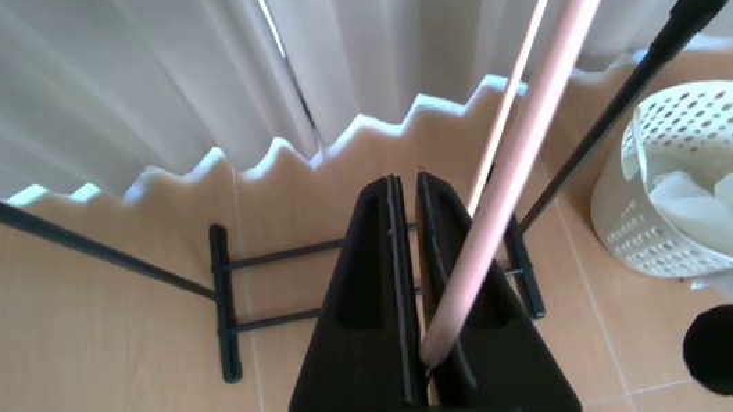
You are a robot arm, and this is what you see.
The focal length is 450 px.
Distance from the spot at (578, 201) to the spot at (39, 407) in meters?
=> 1.48
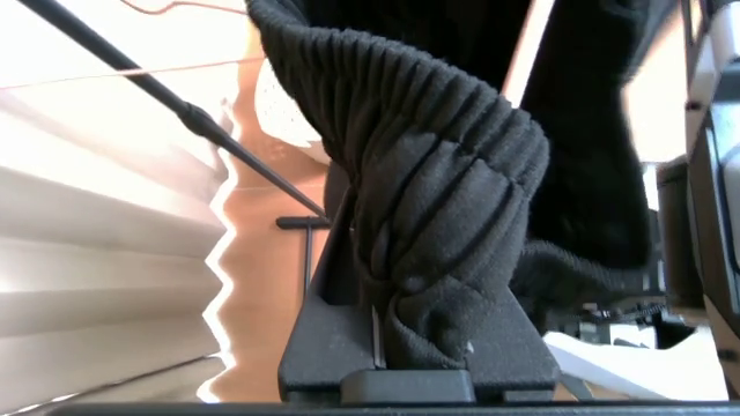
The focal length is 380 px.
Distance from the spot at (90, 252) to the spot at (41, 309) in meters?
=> 0.15
